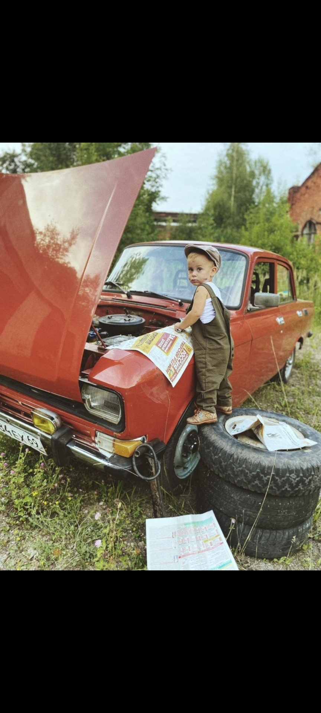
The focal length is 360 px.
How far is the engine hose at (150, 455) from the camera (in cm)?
198.5
